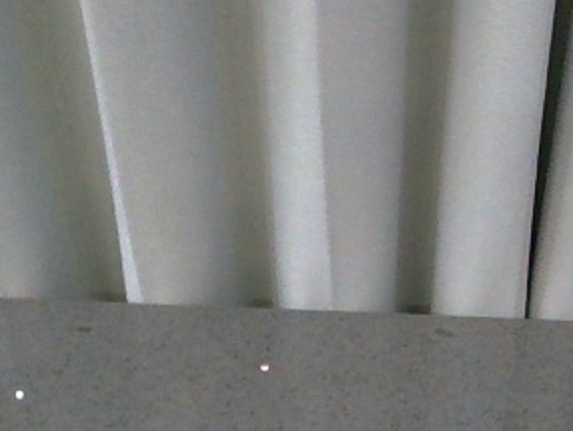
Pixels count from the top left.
Need depth of the point at (213, 277) from the camera. Answer in cm. A rough figure will do. Tell me briefly. It's 69 cm away.
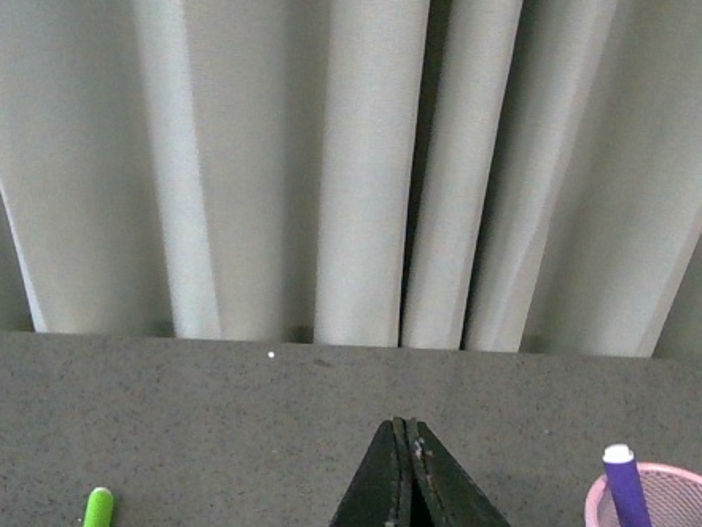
Need depth of the point at (659, 335) from the camera. Answer in cm. A rough figure will do. Tell me briefly. It's 62 cm away.
